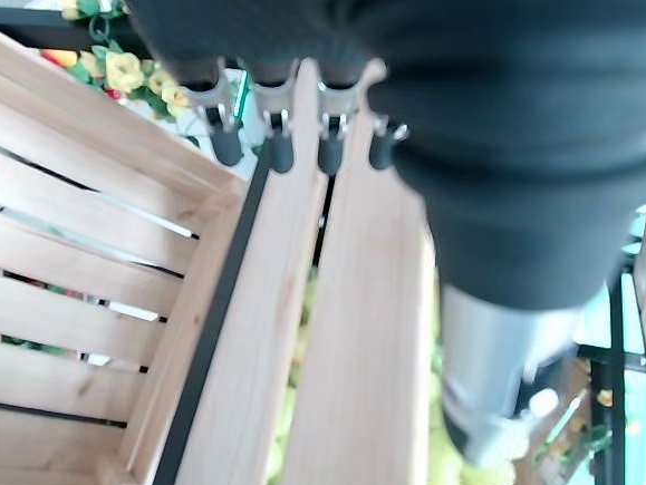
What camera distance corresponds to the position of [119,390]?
39.9cm

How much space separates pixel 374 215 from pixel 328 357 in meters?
0.084

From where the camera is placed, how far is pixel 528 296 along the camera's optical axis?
0.242 feet

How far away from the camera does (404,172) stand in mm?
74

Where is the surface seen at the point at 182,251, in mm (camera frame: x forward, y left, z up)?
(484, 194, -13)

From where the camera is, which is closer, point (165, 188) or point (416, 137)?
point (416, 137)

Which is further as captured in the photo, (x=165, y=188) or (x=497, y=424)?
(x=165, y=188)

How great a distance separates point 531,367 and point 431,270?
0.077 meters

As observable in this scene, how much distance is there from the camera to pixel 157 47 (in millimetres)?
85

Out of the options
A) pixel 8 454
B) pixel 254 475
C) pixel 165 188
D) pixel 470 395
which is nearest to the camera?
pixel 470 395

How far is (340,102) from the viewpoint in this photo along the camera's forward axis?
0.147m

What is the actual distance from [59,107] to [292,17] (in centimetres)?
43.0

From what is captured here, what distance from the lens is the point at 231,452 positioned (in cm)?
18.0

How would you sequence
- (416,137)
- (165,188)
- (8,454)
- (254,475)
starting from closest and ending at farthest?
(416,137)
(254,475)
(8,454)
(165,188)

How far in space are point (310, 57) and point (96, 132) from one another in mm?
427

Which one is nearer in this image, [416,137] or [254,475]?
[416,137]

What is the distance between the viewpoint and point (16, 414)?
1.111 ft

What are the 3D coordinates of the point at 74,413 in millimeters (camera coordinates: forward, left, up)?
(368, 270, -186)

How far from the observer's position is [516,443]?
0.126 meters

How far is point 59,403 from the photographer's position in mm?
365

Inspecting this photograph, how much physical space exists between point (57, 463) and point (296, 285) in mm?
353

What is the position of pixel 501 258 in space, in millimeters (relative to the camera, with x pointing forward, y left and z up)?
(68, -35, -3)

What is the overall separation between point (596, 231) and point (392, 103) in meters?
0.041
